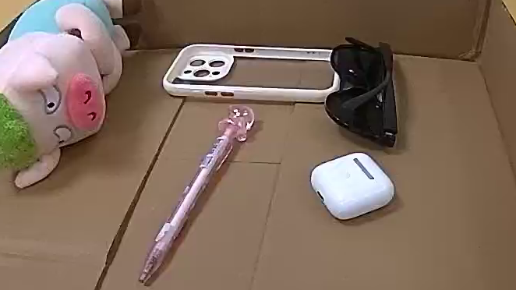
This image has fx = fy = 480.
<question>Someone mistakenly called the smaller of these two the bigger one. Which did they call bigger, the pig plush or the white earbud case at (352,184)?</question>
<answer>The white earbud case</answer>
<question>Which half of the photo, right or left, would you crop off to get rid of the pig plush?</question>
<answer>Left</answer>
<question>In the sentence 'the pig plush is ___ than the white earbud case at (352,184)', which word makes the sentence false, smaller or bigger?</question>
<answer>Smaller</answer>
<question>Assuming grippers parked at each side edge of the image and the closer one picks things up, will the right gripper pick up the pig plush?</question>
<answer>No</answer>
